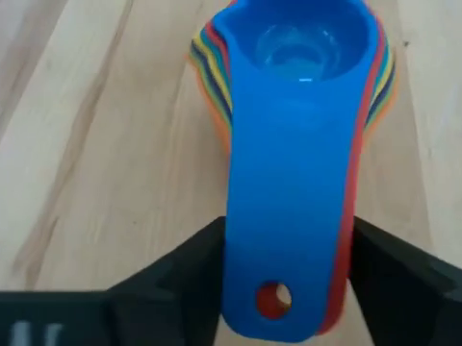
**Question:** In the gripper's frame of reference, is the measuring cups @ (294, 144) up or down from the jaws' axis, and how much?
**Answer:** Up 3.3 cm

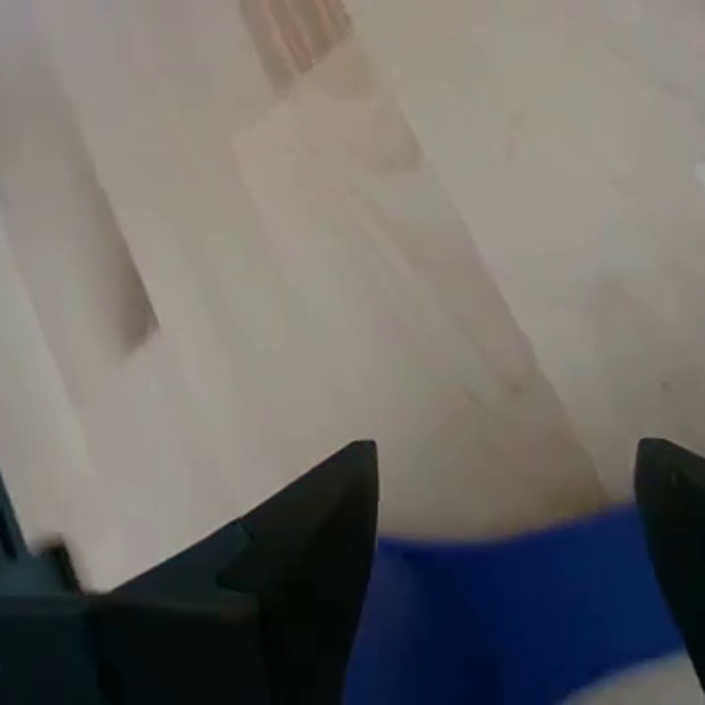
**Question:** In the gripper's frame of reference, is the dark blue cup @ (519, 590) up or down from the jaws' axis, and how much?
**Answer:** Down 4.3 cm

